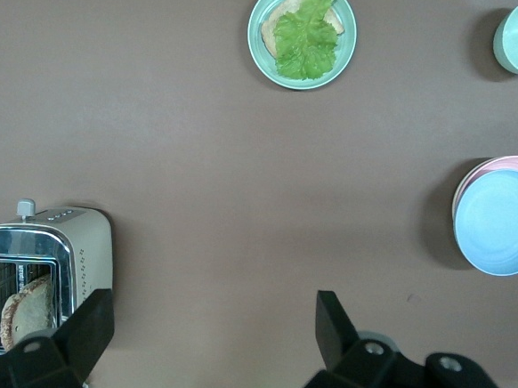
Forward gap along the approach axis between gripper tips and the cream toaster at pixel (58, 247)? (in inches) Return JSON.
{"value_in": 13.2}

How far must I translate sideways so my jaws align with the cream toaster at pixel (58, 247)? (in inches) Return JSON. Use signs: + is right.
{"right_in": -9.9}

